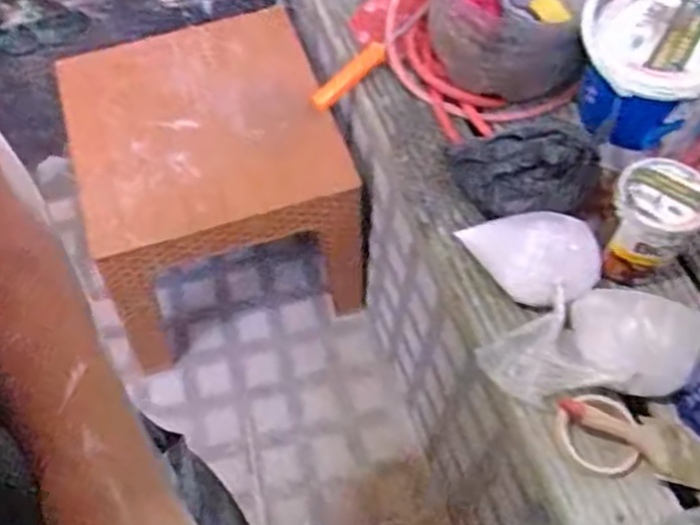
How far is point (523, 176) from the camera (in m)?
0.930
